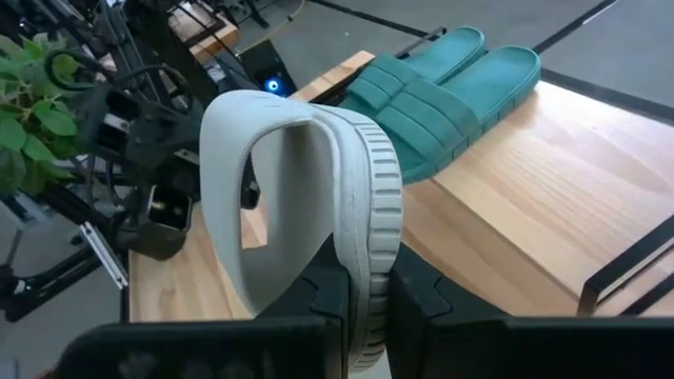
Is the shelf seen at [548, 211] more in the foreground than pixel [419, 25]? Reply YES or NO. YES
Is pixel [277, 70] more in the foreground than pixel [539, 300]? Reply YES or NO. NO
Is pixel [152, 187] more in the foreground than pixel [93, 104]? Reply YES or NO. NO
